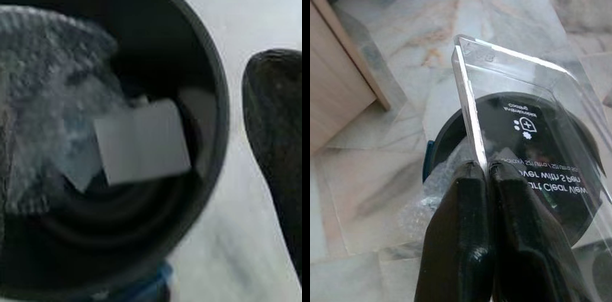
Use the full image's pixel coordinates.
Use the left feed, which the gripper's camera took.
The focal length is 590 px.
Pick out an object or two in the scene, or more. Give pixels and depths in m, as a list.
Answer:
- bin (195, 44): 0.456 m
- pale square scrap (143, 144): 0.647 m

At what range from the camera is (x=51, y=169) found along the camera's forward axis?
2.006 feet

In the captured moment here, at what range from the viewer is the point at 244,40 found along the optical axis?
2.403 feet

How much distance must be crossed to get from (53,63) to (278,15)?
0.318 m

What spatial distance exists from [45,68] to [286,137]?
0.479 m

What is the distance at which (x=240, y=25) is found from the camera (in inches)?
29.04

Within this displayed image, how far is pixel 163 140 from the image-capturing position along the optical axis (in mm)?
645

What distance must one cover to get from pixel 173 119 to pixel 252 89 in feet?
1.786

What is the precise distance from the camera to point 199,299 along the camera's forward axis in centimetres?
68.9

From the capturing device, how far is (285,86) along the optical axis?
8.4cm

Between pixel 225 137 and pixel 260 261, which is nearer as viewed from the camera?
pixel 225 137

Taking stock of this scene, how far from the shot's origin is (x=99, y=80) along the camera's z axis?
0.629 meters

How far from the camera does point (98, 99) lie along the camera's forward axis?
2.094ft

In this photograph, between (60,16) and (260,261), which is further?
(260,261)

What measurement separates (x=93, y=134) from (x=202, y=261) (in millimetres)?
192

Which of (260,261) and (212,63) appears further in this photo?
(260,261)

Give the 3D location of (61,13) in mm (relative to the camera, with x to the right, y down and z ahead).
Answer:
(-84, -129, 539)

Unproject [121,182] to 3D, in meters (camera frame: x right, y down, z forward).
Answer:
(-0.034, 0.033, 0.645)
